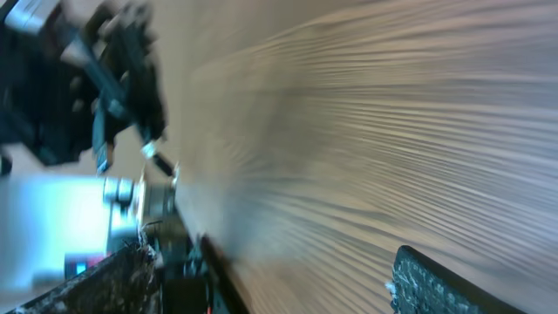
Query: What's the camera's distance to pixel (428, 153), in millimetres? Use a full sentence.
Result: The estimated depth of pixel (428, 153) from the camera is 174 mm.
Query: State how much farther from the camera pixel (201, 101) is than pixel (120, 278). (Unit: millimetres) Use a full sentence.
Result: Seen from the camera, pixel (201, 101) lies further off than pixel (120, 278) by about 659 mm.
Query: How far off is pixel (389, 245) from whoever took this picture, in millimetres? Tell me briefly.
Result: Pixel (389, 245) has a depth from the camera of 192 mm.
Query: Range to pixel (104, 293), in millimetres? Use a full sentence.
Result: Seen from the camera, pixel (104, 293) lies at a depth of 65 mm.
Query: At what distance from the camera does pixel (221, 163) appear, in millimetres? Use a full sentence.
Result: The estimated depth of pixel (221, 163) from the camera is 533 mm.
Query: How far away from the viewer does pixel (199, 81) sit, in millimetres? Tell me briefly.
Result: The camera's distance to pixel (199, 81) comes out to 776 mm.
